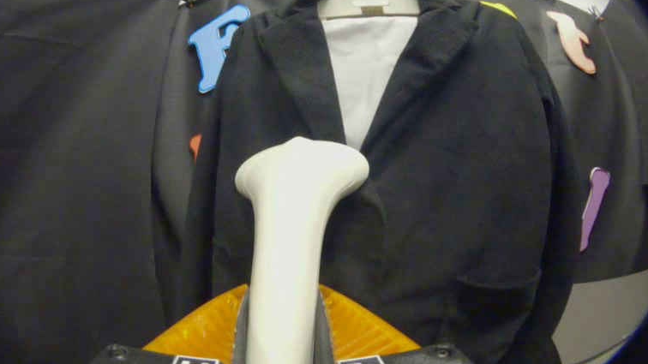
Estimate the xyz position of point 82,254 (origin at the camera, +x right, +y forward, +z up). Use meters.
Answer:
(-0.690, 0.544, -0.257)

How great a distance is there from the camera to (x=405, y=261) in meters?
0.231

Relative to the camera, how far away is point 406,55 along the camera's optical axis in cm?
24.1

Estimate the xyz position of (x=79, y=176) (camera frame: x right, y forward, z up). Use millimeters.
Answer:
(-667, 536, 12)

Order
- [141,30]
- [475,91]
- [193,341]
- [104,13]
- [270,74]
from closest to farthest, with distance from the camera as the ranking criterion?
[193,341]
[475,91]
[270,74]
[104,13]
[141,30]

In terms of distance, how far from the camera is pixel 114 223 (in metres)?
0.646

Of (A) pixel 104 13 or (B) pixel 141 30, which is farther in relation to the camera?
(B) pixel 141 30

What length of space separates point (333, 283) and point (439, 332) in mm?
121

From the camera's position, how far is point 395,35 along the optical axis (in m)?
0.258

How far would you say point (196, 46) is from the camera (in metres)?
0.819

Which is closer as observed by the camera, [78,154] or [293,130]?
[293,130]

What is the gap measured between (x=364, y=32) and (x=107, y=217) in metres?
0.836

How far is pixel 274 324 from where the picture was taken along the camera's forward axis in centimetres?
9.9

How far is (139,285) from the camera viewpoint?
2.349ft

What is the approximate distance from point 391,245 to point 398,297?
57 mm

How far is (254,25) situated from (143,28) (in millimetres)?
762

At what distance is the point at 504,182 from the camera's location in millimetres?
218

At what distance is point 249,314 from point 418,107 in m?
0.232

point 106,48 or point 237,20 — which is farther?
point 237,20

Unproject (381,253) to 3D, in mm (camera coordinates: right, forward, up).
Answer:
(52, 234, -72)

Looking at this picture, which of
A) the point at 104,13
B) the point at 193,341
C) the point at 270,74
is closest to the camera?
the point at 193,341

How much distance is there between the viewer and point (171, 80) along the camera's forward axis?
81.4 centimetres

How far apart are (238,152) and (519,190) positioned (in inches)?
11.63
